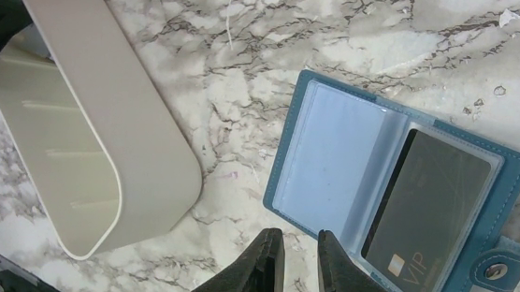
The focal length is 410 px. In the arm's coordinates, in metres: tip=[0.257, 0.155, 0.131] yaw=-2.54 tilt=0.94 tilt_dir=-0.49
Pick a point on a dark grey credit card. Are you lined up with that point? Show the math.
Dark grey credit card: at (431, 199)
Spot straight below the gripper: (397, 206)
Gap right in the picture ~ 0.021 m
Gap up in the picture ~ 0.005 m
Picture right, in the arm's axes = (cos(yaw), sin(yaw)) = (cos(-2.54), sin(-2.54)) = (-0.824, -0.566)
Picture up, in the arm's axes = (-sin(yaw), cos(yaw)) = (0.566, -0.824)
Move = gap right * picture right + gap up * picture up = 0.021 * (-0.824, -0.566) + 0.005 * (0.566, -0.824) = (-0.014, -0.016) m
New position = tip + move = (0.257, 0.155) + (-0.014, -0.016) = (0.243, 0.139) m
Distance to move = sqrt((-0.014)**2 + (-0.016)**2) = 0.021 m
Lined up (within 0.02 m)? 0.021 >= 0.02, so no
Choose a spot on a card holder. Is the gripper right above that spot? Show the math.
Card holder: at (348, 134)
Spot straight below the gripper: (397, 206)
Gap right in the picture ~ -0.034 m
Gap up in the picture ~ 0.043 m
Picture right, in the arm's axes = (cos(yaw), sin(yaw)) = (cos(-2.54), sin(-2.54)) = (-0.824, -0.566)
Picture up, in the arm's axes = (-sin(yaw), cos(yaw)) = (0.566, -0.824)
Move = gap right * picture right + gap up * picture up = -0.034 * (-0.824, -0.566) + 0.043 * (0.566, -0.824) = (0.052, -0.016) m
New position = tip + move = (0.257, 0.155) + (0.052, -0.016) = (0.309, 0.139) m
Distance to move = sqrt(0.052**2 + (-0.016)**2) = 0.054 m
Lined up (within 0.02 m)? 0.054 >= 0.02, so no
